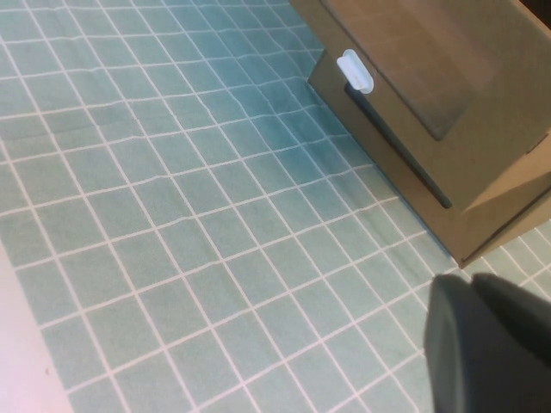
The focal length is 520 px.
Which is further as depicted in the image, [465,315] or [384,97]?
[384,97]

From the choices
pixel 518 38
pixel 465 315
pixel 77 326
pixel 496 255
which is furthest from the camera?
pixel 496 255

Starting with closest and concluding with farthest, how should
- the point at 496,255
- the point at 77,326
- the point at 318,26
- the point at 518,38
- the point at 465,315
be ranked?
the point at 465,315
the point at 518,38
the point at 77,326
the point at 318,26
the point at 496,255

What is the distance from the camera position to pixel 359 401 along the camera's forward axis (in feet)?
1.310

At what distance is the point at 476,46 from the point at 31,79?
381 mm

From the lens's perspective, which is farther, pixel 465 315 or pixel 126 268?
pixel 126 268

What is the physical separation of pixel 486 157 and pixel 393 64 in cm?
11.0

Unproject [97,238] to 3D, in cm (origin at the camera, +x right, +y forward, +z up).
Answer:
(-13.2, 40.4, -2.1)

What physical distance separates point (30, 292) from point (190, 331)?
0.373ft

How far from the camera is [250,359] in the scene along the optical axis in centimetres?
38.8

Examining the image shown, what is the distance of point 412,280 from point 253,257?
0.161 m

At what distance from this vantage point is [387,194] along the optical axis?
1.846ft

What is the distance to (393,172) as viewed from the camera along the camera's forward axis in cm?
56.2

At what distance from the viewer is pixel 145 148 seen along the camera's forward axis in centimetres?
47.9

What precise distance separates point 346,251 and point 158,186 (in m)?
0.183

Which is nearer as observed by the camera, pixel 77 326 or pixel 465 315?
pixel 465 315

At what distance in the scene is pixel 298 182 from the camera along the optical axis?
1.715 feet

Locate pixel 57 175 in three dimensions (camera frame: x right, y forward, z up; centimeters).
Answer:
(-17.2, 42.7, 3.0)

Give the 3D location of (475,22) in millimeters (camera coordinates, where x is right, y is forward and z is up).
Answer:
(119, 301, 109)

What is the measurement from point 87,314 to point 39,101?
21.5 cm

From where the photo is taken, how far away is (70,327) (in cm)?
35.5

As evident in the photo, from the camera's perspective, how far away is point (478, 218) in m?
0.497

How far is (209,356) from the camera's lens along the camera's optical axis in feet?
1.239
